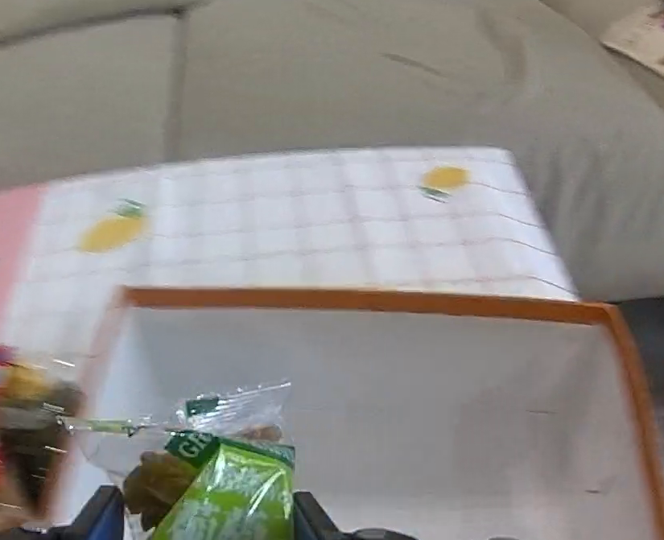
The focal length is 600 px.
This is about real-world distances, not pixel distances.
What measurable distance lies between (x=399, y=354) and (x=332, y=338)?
0.04 m

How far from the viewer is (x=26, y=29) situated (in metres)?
0.93

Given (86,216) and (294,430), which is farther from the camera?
(86,216)

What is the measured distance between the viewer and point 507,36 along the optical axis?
0.87 meters

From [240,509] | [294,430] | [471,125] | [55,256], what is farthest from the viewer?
[471,125]

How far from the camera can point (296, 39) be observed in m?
0.87

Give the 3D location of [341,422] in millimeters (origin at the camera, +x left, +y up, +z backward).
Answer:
(-8, -107, -418)

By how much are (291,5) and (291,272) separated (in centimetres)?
64.0

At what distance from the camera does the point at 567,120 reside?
0.75 m

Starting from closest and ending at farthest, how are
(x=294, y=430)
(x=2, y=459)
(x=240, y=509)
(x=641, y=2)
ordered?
(x=240, y=509), (x=2, y=459), (x=294, y=430), (x=641, y=2)

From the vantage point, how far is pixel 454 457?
399 millimetres

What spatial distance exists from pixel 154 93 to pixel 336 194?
35.3 cm

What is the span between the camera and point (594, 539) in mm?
318

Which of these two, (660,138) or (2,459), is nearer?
(2,459)

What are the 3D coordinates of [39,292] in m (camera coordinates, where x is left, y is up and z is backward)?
(0.267, -0.016, -0.510)

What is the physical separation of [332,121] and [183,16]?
0.46 metres

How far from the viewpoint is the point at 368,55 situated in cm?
81.9

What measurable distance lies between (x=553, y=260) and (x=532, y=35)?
0.50 metres

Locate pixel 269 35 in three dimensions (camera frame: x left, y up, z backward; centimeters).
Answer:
(8.3, 36.6, -88.4)

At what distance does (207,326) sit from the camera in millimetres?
364

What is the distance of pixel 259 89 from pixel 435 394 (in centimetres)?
50.7

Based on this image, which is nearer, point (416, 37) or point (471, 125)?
point (471, 125)

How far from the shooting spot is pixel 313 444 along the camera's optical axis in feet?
1.33
